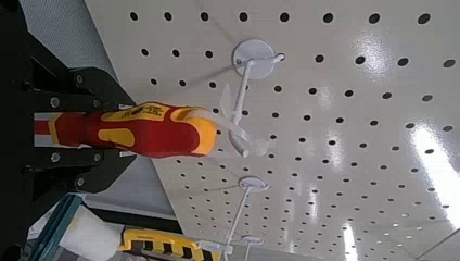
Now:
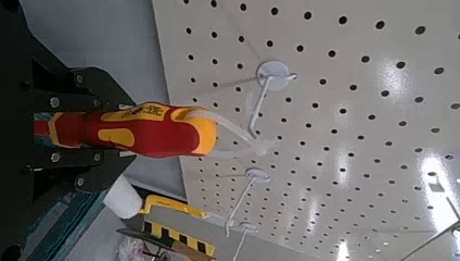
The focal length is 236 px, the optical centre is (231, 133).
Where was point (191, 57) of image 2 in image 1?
[145, 51]
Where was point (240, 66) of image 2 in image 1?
[209, 54]
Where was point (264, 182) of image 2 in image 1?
[261, 190]
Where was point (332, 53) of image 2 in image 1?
[328, 18]
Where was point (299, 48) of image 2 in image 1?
[284, 17]
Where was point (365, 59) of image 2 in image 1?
[373, 18]
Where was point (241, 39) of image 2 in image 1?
[204, 17]
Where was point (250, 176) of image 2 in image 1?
[244, 186]
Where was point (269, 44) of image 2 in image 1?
[243, 17]
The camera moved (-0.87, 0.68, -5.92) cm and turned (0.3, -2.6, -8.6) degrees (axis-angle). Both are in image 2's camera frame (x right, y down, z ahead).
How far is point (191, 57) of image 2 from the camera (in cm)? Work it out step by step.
Same point in image 1: (145, 51)
Lens distortion: small
Without the rotation = (145, 51) rotated by (-0.3, 2.6, 8.6) degrees = (170, 43)
Shift in x = 170 - 191 = -21 px
Pixels from centre = 170 - 231 = -61 px
Depth = (focal length * move right - pixels from centre * move ahead) / shift = (236 * (-0.87) - (-61) * (-5.92)) / (-21) = (-205.32 - 361.12) / (-21) = -566.44 / (-21) = 27.0 cm
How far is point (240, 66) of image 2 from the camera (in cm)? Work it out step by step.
Same point in image 1: (209, 54)
Lens distortion: small
Without the rotation = (209, 54) rotated by (-0.3, 2.6, 8.6) degrees = (232, 54)
Shift in y = 54 - 66 = -12 px
Pixels from centre = 54 - 133 = -79 px
Depth = (focal length * move down - pixels from centre * move ahead) / shift = (236 * 0.68 - (-79) * (-5.92)) / (-12) = (160.48 - 467.68) / (-12) = -307.2 / (-12) = 25.6 cm
